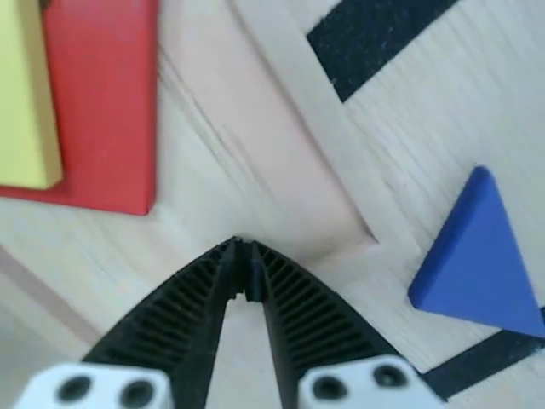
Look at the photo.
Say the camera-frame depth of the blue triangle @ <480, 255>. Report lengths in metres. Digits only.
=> 0.112
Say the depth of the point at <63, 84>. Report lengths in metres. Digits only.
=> 0.094
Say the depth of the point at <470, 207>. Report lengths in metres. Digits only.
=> 0.106
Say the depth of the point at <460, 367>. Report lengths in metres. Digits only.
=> 0.144
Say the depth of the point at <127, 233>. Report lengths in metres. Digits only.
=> 0.119
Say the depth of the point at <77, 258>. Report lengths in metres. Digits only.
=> 0.123
